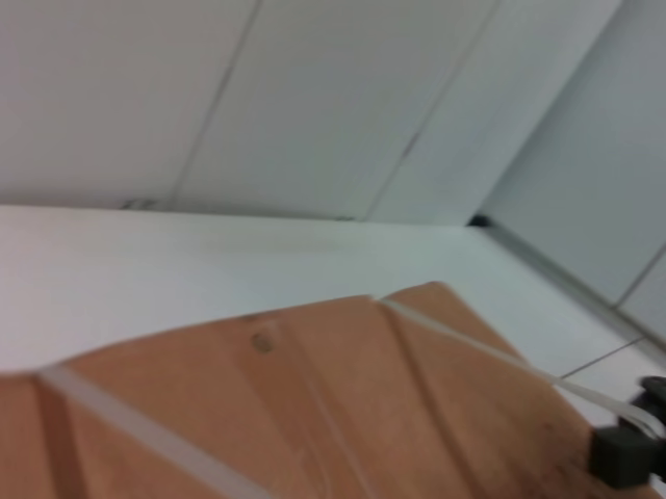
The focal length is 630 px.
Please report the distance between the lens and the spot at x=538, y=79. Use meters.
1.238
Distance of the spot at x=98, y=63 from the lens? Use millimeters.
649
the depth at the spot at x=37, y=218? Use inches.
26.5
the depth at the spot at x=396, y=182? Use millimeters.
1141
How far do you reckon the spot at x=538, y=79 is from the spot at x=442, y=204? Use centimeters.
29.9
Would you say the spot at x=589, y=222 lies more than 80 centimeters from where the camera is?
yep
